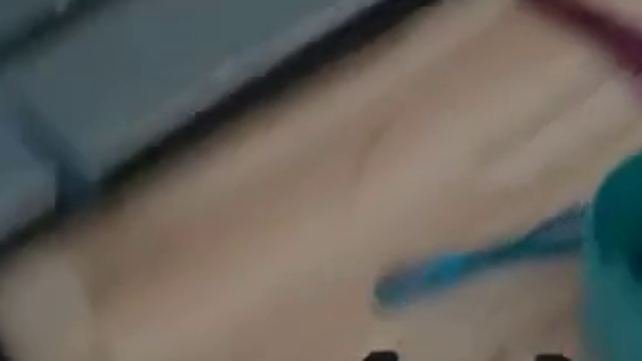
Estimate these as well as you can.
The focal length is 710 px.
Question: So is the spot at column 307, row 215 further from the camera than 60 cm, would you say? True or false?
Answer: false

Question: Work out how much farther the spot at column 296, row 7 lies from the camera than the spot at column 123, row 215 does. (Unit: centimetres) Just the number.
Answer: 114.7

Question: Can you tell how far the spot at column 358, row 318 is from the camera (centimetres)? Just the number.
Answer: 44.9

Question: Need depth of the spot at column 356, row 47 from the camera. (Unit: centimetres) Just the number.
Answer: 54.2

